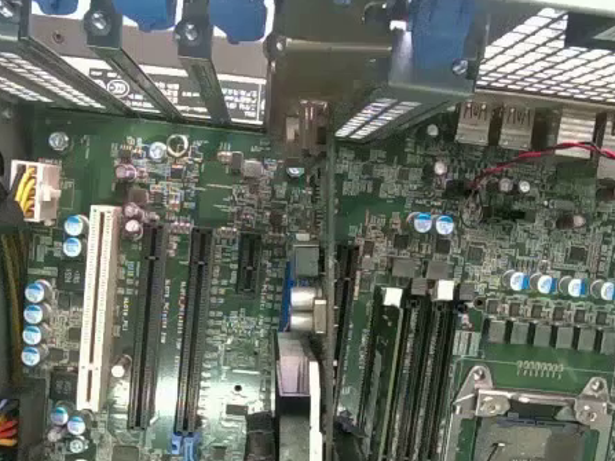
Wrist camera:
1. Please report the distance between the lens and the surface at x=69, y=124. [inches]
about 8.6 inches
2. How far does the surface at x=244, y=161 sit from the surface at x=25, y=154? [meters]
about 0.088 meters
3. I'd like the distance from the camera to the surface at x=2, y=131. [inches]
about 8.1 inches
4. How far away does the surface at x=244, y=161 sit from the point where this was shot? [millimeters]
about 225 millimeters
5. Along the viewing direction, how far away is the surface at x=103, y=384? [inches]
about 8.6 inches
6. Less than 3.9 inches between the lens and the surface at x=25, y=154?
nope
